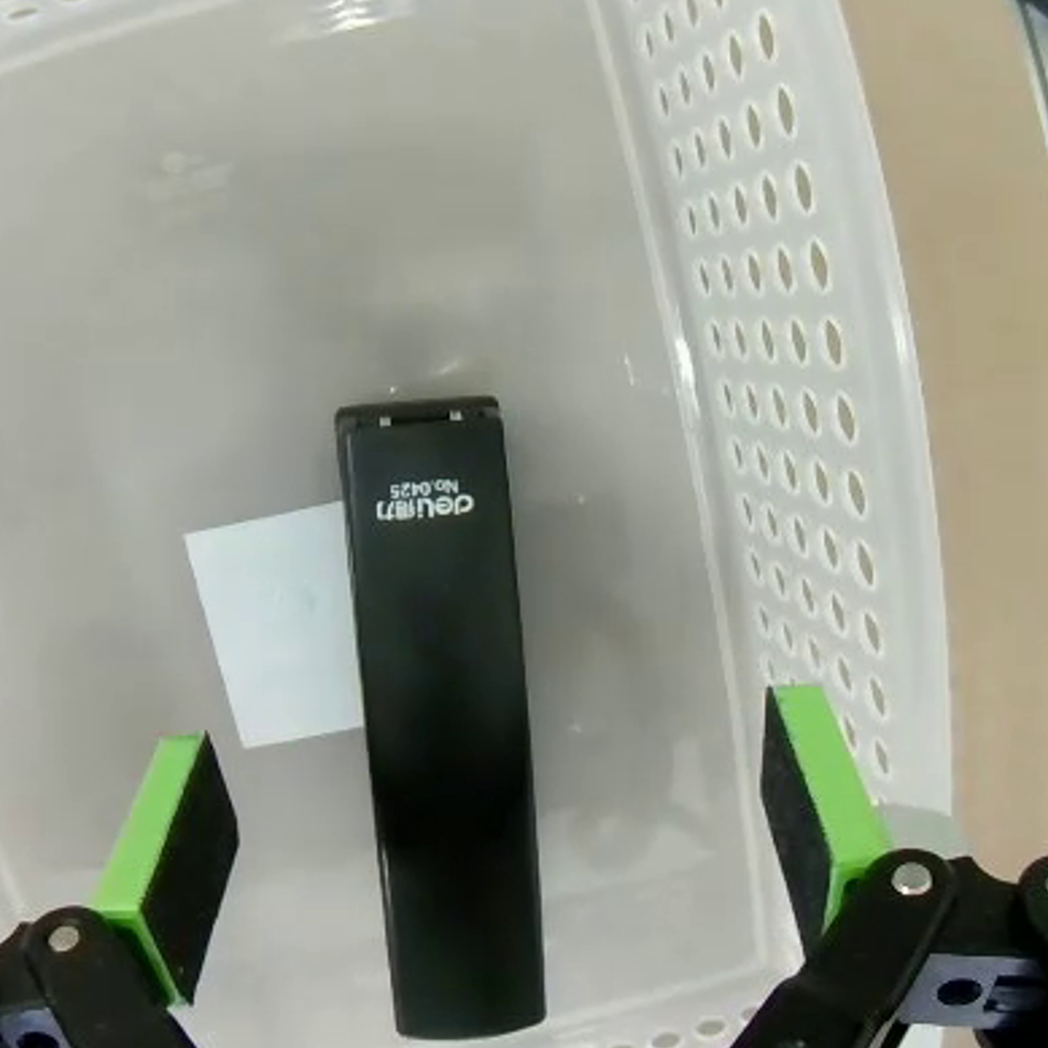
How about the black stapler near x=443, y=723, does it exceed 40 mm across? nope
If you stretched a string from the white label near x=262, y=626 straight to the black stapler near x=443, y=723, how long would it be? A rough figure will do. 58 mm
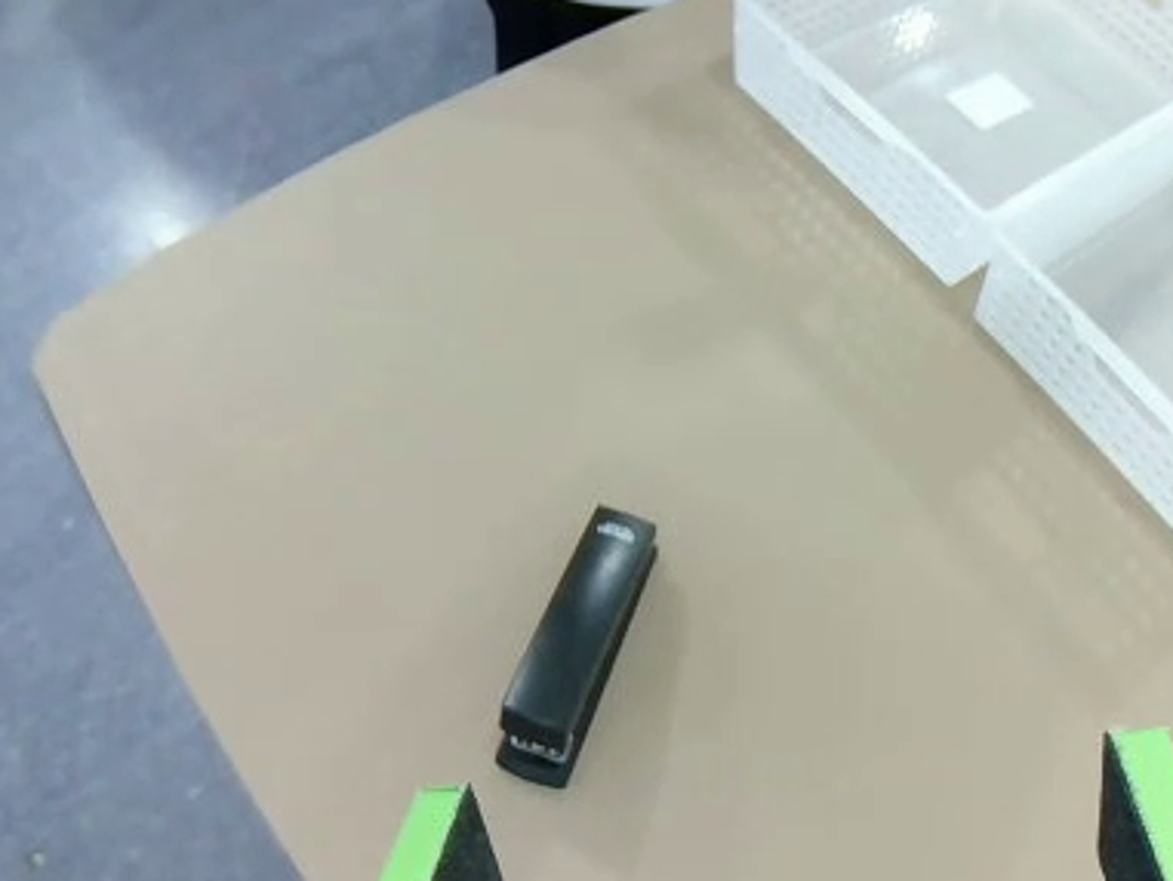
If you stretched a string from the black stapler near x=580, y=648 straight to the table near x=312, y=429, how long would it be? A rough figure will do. 192 mm
